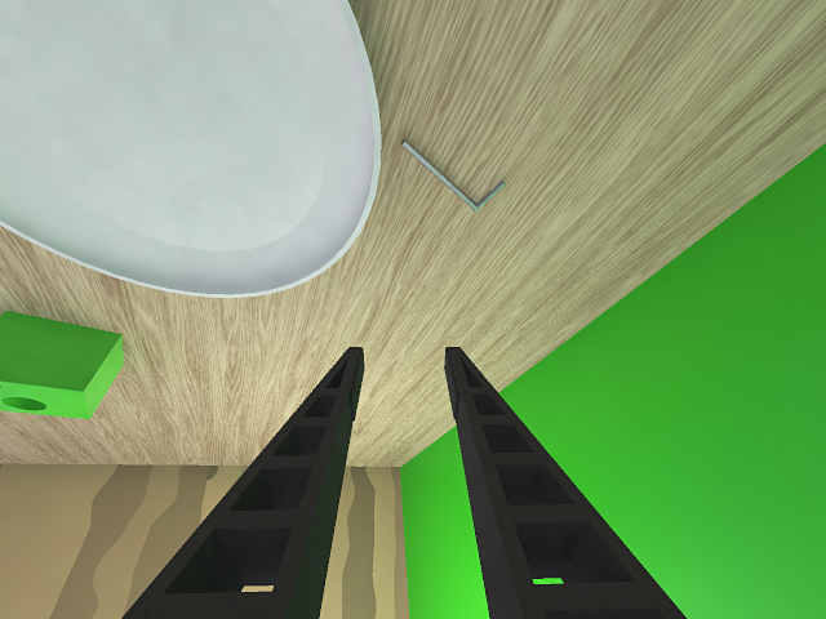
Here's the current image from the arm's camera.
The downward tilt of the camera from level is 41°.
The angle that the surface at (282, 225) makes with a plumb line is 90°.
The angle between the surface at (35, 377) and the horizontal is 90°.
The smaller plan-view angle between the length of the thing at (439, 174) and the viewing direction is 43°.
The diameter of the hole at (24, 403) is 3.1cm.
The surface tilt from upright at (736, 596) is 0°.
